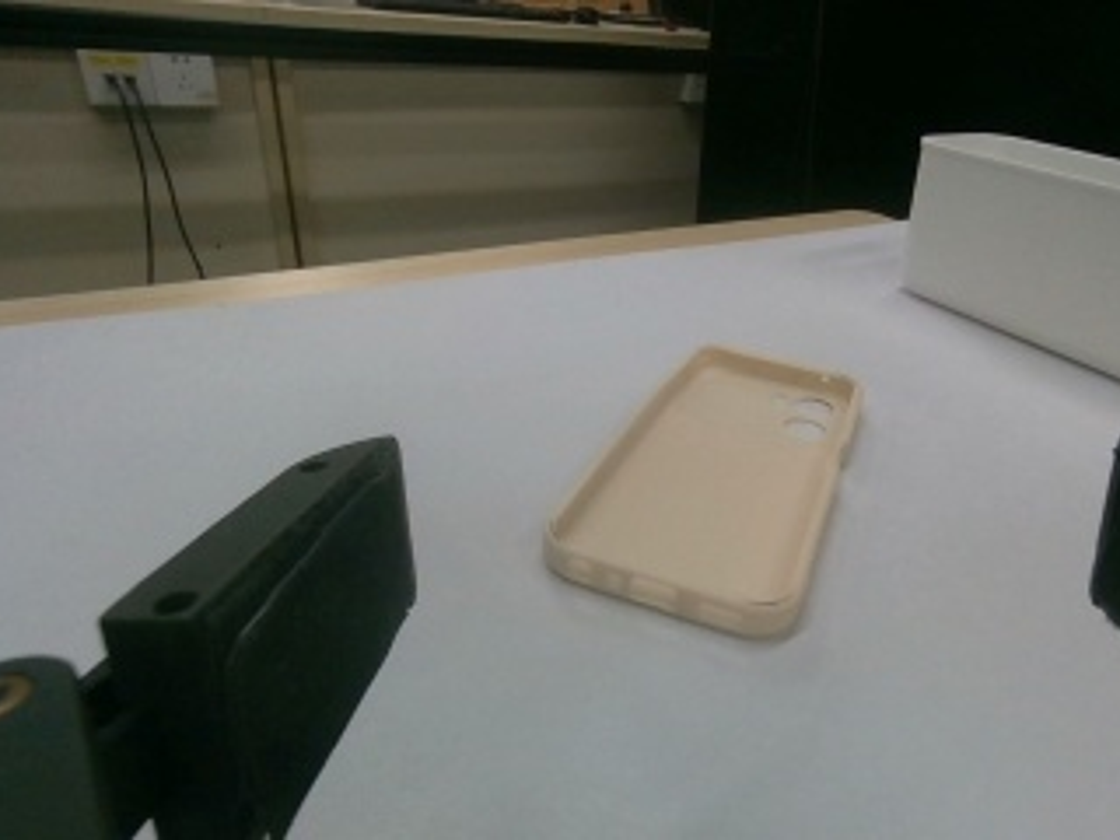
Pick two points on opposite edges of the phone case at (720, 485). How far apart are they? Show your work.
Physical size ≈ 8.4 cm
Edge pixels: (606, 452), (828, 517)
Size in the image = √((828 - 606)² + (517 - 452)²) = 231 px
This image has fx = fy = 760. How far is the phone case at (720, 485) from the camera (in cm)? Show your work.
Distance = focal length × physical size / size in the image = 760 × 8.4 / 231 = 27.6 cm
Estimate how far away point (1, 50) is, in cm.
104.8
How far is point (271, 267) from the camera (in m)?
1.400
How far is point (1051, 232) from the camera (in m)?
0.401
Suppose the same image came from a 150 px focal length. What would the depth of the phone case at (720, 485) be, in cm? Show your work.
Distance = focal length × physical size / size in the image = 150 × 8.4 / 231 = 5.5 cm
